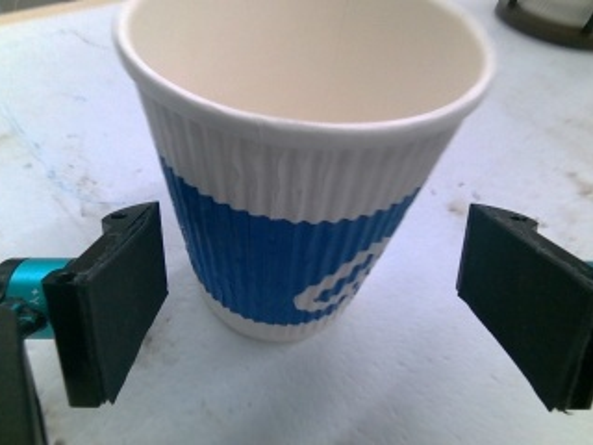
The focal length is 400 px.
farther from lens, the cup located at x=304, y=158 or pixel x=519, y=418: Pixel x=519, y=418.
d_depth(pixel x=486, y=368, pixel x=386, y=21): 43 millimeters.
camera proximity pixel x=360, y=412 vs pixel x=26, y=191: Pixel x=360, y=412.
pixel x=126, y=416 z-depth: 114 millimeters.
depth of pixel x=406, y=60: 93 millimeters.
